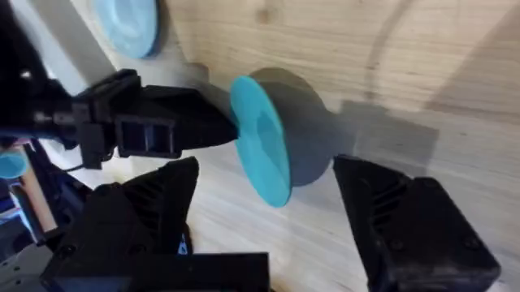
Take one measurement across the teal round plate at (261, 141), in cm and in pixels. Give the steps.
Actual size: about 10.9 cm
Opposite edges: (248, 77), (272, 206)
Size in the image = sqrt((272 - 248)^2 + (206 - 77)^2) = 131 px
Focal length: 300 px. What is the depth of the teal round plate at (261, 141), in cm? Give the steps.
Depth = focal length * actual size / size in the image = 300 * 10.9 / 131 = 25.0 cm
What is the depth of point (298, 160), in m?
0.272
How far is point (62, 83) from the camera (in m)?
0.244
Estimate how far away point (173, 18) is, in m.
0.296
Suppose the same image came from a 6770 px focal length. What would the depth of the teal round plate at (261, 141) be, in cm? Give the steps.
Depth = focal length * actual size / size in the image = 6770 * 10.9 / 131 = 563.3 cm
